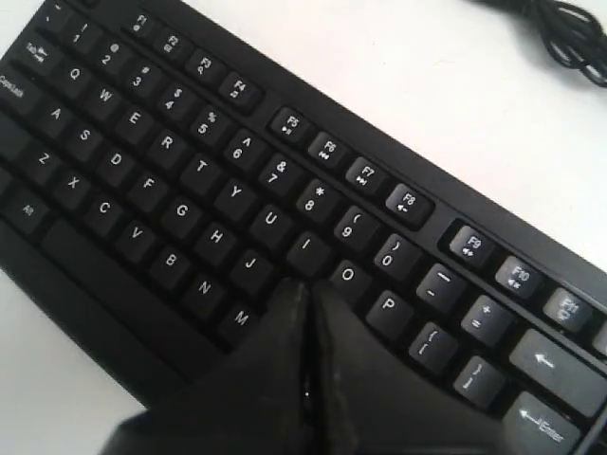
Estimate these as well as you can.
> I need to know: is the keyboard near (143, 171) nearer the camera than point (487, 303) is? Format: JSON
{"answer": false}
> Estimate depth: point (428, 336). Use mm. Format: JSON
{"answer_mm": 171}
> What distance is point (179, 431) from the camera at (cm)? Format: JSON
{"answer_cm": 5.2}
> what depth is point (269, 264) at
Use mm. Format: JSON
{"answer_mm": 185}
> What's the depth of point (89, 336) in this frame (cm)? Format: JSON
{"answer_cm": 19.8}
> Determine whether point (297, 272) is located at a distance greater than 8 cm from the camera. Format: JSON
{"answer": true}
